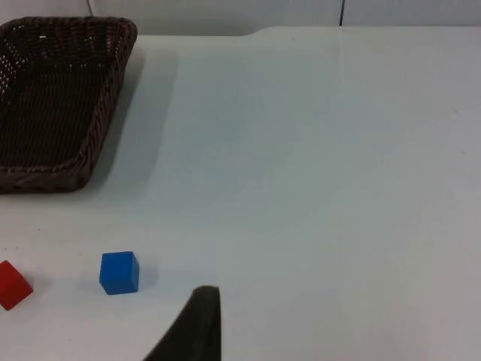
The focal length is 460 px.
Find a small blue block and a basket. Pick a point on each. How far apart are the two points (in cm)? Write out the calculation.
Small blue block: pixel (120, 272), depth ~ 41.7 cm
Basket: pixel (45, 176), depth ~ 47.7 cm
Gap in the image plane ~ 12.9 cm
Depth gap = 47.7 - 41.7 = 6.0 cm
Distance = sqrt(gap in the image plane**2 + depth gap**2) = sqrt(12.9**2 + 6.0**2) = 14.2 cm
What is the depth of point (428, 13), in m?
0.690
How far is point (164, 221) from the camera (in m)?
0.488
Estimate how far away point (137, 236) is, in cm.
47.7
